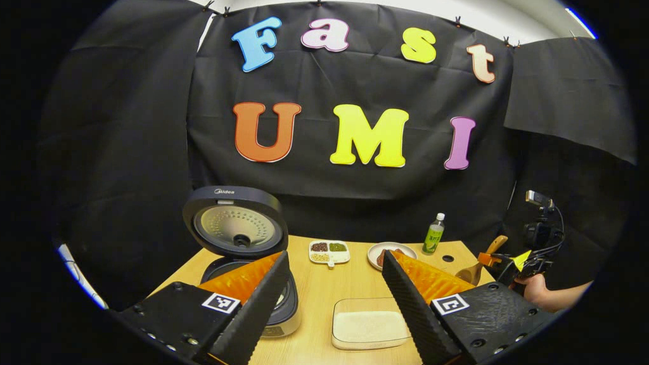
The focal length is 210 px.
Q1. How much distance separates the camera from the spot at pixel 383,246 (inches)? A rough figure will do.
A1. 29 inches

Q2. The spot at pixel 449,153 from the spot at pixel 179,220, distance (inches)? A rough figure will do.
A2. 52 inches

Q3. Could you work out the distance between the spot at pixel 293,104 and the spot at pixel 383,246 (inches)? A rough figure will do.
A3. 30 inches

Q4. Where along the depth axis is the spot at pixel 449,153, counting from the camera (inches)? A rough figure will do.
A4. 31 inches

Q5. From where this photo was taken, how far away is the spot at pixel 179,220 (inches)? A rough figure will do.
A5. 31 inches

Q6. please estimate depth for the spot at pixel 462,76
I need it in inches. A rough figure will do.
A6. 26 inches

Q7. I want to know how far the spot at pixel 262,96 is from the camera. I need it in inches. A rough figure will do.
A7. 31 inches

